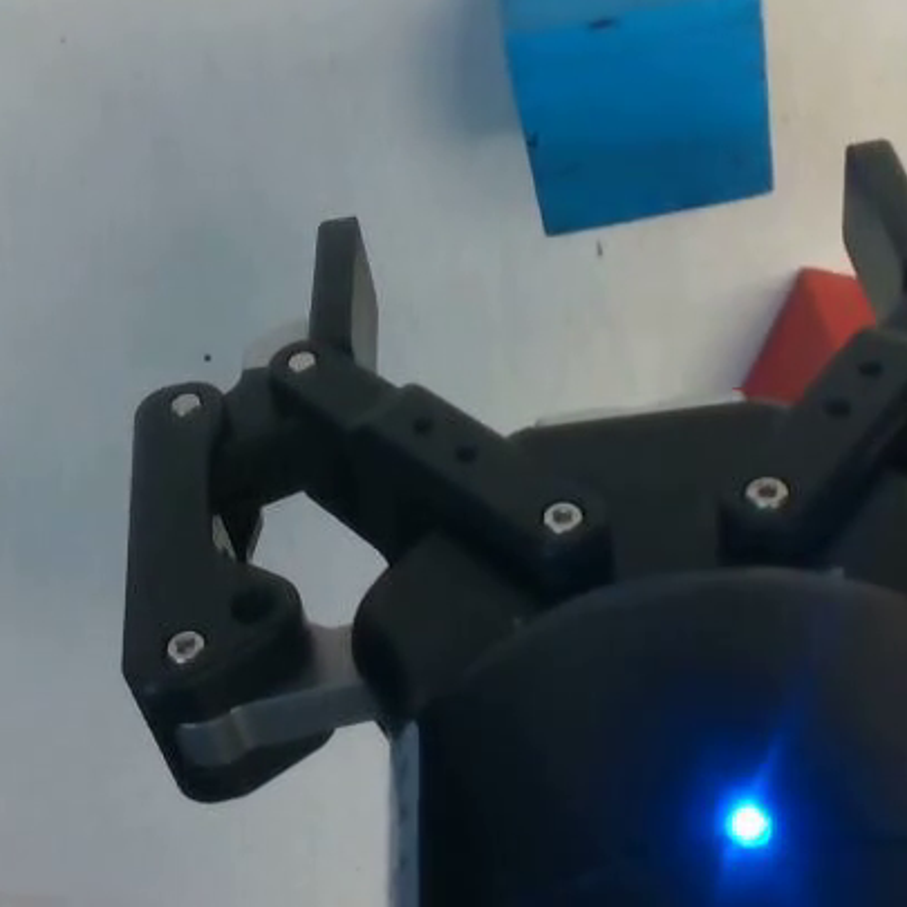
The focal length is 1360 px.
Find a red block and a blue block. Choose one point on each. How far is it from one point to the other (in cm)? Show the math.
Red block: pixel (814, 343), depth ≈ 34.7 cm
Blue block: pixel (634, 57), depth ≈ 27.1 cm
Difference in the image plane ≈ 7.9 cm
Depth difference = 34.7 - 27.1 = 7.6 cm
Total distance = √(difference in the image plane² + depth difference²) = √(7.9² + 7.6²) = 11.0 cm
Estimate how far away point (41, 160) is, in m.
0.34
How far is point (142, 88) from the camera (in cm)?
33.2
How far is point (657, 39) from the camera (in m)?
0.27
